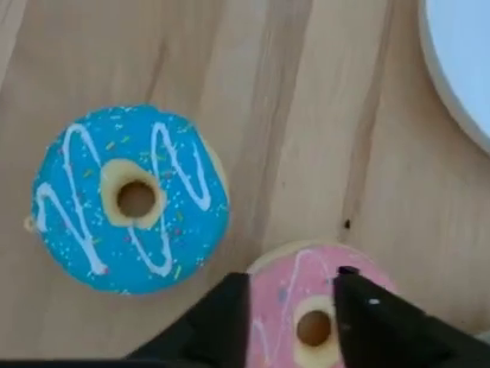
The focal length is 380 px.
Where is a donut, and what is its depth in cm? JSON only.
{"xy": [129, 243], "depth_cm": 15.7}
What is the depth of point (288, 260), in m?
0.169
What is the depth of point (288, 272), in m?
0.168
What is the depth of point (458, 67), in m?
0.207
